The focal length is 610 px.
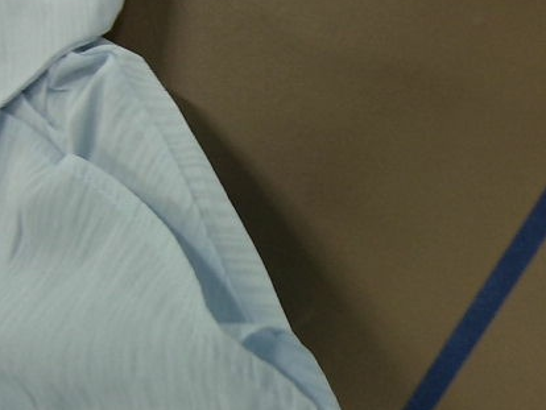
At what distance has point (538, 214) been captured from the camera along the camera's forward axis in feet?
0.754

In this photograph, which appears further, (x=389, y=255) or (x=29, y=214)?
(x=389, y=255)

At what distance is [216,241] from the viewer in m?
0.196

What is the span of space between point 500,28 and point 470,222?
0.243 feet

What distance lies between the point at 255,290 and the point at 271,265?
0.062 m

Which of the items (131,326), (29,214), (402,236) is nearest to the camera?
(131,326)

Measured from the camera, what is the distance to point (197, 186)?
0.202m

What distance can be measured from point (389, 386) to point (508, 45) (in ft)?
0.461

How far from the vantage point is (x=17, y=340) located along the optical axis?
0.693 feet

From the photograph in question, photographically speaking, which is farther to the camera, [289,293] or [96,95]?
[289,293]

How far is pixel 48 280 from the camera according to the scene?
8.44 inches

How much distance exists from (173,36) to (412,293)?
0.469ft

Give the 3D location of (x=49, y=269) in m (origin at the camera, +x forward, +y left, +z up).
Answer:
(0.215, 0.079, -0.023)

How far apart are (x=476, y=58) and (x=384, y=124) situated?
0.042 m

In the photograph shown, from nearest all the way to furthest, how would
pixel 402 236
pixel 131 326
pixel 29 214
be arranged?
pixel 131 326 < pixel 29 214 < pixel 402 236

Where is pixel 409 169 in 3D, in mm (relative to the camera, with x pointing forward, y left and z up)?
(238, -53, 14)

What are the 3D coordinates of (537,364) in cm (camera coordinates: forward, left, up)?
(23.4, -10.1, -6.1)

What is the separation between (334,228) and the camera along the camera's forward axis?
245mm

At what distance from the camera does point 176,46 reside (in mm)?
253

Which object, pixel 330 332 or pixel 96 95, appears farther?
pixel 330 332

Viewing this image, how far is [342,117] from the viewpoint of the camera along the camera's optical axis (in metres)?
0.242

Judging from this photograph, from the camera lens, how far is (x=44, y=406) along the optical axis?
21.2 cm

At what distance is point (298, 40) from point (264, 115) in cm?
3.3
